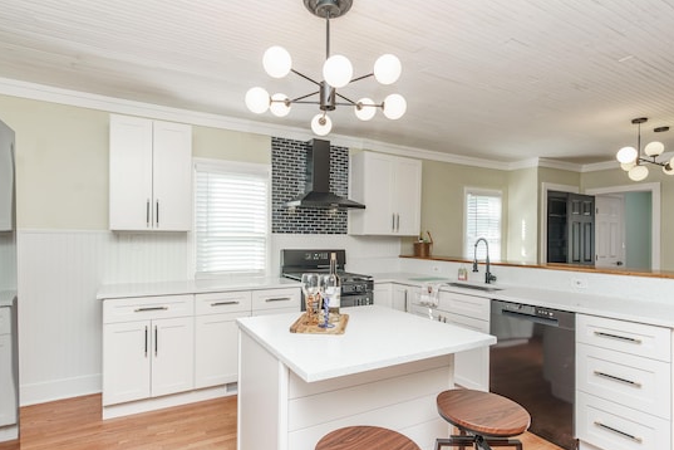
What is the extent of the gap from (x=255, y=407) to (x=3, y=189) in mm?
1391

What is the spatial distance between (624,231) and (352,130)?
4.96 m

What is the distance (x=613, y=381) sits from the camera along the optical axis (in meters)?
2.22

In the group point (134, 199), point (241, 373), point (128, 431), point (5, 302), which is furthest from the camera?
point (134, 199)

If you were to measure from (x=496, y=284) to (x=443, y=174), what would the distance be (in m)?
2.43

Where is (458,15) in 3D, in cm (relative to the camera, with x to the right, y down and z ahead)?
(67, -114, 213)

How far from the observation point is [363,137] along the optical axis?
4.77m

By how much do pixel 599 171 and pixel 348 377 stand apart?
6243 mm

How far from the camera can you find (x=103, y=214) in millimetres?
3431

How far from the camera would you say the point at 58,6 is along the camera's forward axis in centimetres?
211

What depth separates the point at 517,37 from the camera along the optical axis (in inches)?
92.5

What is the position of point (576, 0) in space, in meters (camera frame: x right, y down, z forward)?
(1.23, -1.15, 2.00)

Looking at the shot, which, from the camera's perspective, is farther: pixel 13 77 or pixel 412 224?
pixel 412 224

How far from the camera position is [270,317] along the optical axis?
7.05ft

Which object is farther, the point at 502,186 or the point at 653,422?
the point at 502,186

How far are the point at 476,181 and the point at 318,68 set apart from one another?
3911 mm

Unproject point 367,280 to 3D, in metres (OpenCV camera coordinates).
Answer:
(0.32, 0.59, 3.95)

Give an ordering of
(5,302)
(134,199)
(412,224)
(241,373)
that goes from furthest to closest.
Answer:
1. (412,224)
2. (134,199)
3. (241,373)
4. (5,302)

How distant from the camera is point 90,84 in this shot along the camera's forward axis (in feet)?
10.3

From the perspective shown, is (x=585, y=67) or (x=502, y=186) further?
(x=502, y=186)

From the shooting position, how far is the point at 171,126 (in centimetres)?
345

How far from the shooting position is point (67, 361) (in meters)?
3.24

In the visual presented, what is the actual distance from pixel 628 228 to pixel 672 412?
606 centimetres
